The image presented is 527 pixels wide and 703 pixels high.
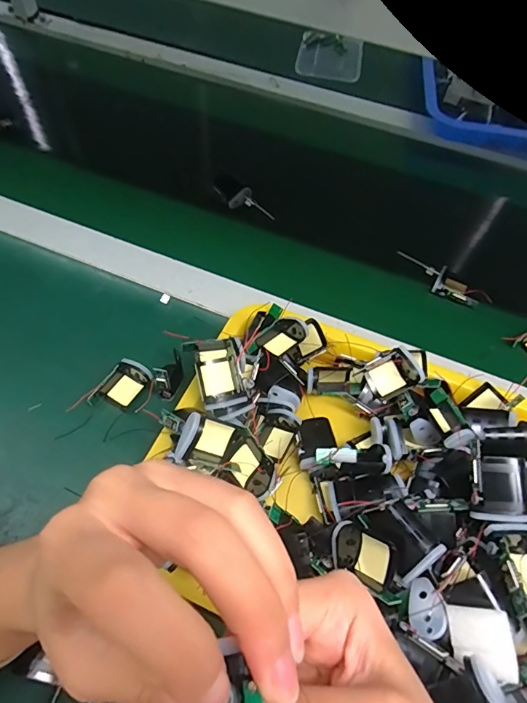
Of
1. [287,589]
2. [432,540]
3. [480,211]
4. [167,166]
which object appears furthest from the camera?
[167,166]

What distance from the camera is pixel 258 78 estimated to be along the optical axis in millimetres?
723

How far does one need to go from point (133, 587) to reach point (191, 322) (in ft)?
1.228

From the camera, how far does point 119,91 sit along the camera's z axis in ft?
2.574

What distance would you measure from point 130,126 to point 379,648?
0.882m

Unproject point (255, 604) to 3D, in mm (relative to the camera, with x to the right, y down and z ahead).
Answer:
(-2, 64, 109)

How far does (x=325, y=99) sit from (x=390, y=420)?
0.585m

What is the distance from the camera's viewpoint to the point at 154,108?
30.59 inches

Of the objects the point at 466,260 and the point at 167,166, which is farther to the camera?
the point at 167,166

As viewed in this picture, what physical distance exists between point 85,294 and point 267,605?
0.432m

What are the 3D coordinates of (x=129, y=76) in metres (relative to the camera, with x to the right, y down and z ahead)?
(-0.237, -0.489, 0.769)

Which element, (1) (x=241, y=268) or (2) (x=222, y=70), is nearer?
(1) (x=241, y=268)

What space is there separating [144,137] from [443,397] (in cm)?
71.8

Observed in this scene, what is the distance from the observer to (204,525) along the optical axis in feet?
0.385

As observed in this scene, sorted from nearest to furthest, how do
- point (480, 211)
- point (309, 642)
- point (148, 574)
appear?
point (148, 574) < point (309, 642) < point (480, 211)

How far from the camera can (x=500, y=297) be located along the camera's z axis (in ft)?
2.405

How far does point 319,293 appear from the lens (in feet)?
1.858

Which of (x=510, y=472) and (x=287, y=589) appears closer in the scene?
(x=287, y=589)

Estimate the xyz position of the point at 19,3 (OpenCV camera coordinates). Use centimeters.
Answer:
(-43.4, -61.9, 77.0)

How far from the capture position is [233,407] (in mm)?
357

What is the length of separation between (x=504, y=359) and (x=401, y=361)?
0.559ft

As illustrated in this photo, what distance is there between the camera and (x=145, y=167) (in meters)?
0.819

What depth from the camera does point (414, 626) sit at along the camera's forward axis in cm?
26.8
